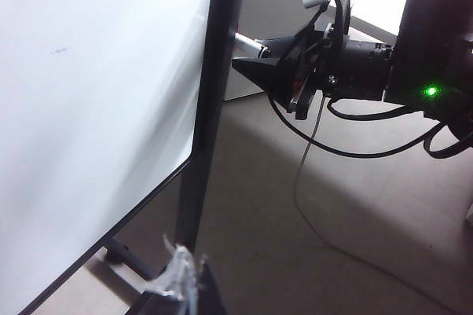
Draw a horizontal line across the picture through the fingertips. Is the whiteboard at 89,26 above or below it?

Above.

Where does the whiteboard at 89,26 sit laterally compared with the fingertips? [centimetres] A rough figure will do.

8 centimetres left.

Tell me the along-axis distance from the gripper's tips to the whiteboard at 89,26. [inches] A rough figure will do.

7 inches.

